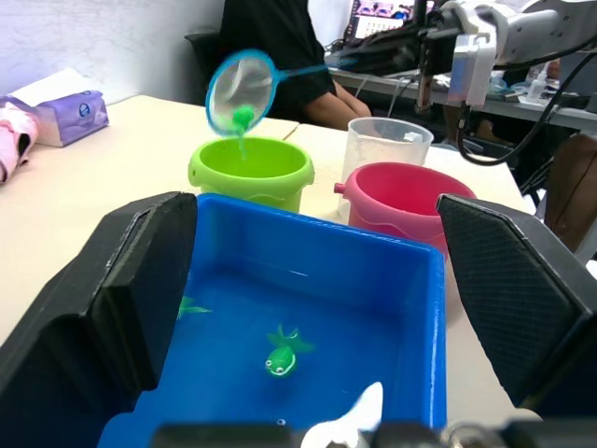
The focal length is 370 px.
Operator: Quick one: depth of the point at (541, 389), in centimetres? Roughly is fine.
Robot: 6 cm
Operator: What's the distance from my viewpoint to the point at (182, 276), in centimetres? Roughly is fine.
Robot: 9 cm
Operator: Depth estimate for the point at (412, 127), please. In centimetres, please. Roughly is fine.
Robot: 34 cm
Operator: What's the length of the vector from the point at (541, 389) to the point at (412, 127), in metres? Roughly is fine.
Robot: 0.31 m
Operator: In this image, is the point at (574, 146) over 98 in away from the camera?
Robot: no
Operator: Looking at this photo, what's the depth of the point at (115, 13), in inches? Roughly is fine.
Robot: 29 in
